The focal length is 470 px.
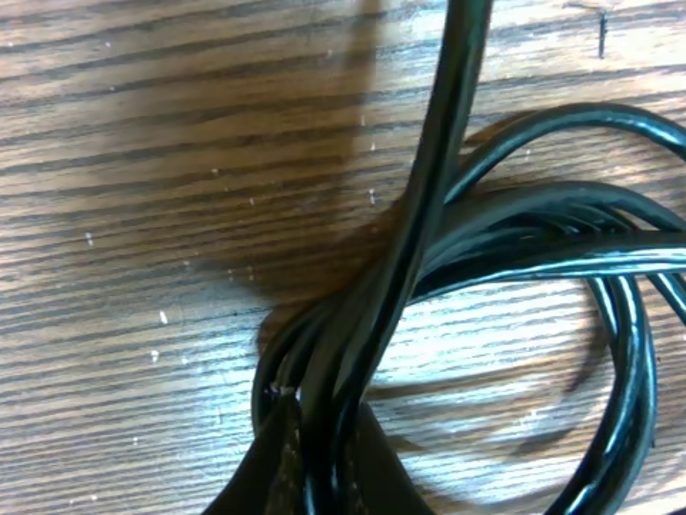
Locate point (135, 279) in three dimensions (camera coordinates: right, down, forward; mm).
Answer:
(-45, 5, 99)

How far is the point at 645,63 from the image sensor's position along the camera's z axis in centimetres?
9.1

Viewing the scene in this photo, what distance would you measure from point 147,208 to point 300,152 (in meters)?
0.03

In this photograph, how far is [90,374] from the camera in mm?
108

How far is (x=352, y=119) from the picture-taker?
0.296 ft

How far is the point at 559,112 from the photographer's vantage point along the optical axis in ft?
0.30

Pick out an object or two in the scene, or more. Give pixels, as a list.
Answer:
- cables [616,272]

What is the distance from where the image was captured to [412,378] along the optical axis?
11.7cm

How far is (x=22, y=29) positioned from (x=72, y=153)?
2.2cm

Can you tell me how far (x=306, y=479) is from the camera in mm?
83

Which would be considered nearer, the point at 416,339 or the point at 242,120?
the point at 242,120

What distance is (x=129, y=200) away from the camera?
0.303 feet

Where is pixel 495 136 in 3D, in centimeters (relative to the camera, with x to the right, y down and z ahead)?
(3.0, -2.4, 9.3)

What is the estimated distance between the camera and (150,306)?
0.336 feet

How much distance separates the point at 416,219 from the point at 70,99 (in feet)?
0.22

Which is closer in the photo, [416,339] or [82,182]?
[82,182]

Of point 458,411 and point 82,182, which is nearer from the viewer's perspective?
point 82,182

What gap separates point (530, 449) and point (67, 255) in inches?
5.07
